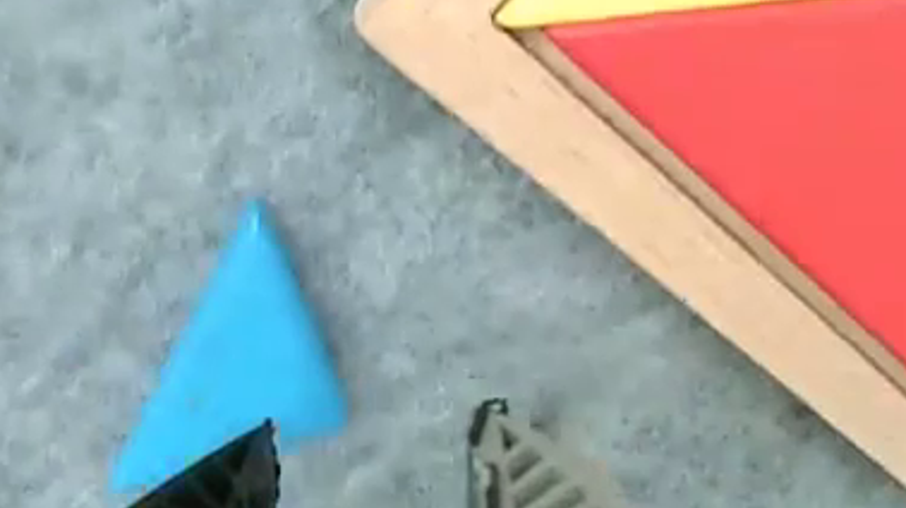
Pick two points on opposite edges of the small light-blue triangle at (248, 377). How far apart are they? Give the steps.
True span ~ 2.7 cm
Endpoints: (177, 341), (341, 425)
Span in pixels = sqrt((341 - 177)**2 + (425 - 341)**2) = 184 px
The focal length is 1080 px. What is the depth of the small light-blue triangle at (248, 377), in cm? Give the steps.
Distance = focal length * true span / span in pixels = 1080 * 2.7 / 184 = 15.8 cm
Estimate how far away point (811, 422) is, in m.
0.17
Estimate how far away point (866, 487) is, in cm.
17.3
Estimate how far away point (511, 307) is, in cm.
14.7
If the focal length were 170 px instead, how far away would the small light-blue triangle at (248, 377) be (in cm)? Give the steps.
Distance = focal length * true span / span in pixels = 170 * 2.7 / 184 = 2.5 cm
